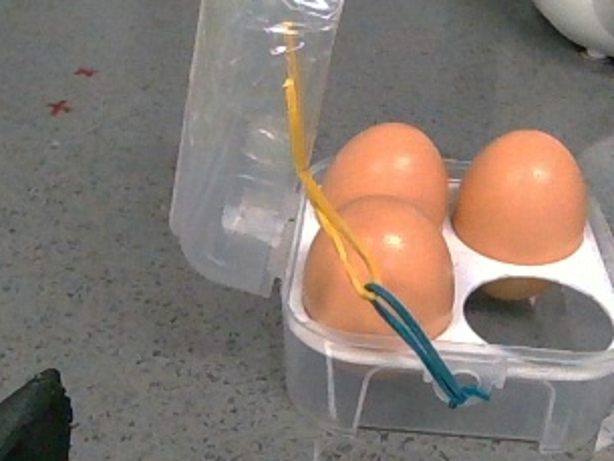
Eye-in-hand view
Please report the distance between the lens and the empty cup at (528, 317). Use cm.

about 26 cm

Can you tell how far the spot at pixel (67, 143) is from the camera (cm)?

about 37 cm

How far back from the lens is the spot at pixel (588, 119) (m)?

about 0.42 m

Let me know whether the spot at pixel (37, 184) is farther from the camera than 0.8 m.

no

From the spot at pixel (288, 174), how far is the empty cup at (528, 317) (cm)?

about 12 cm

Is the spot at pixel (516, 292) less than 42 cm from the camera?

yes

